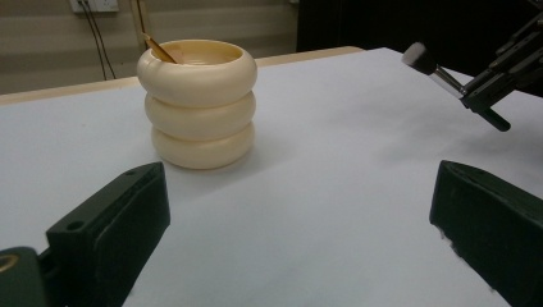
Can I get the width of the cream ribbed holder?
9.6 centimetres

Compute the depth of the makeup brush located at [418, 59] in camera coordinates.
27.2 centimetres

If I'm looking through this camera, how far away is the cream ribbed holder?
21.9 centimetres

The cream ribbed holder located at [200, 102] is how far from the makeup brush located at [418, 59]?
21.4 centimetres

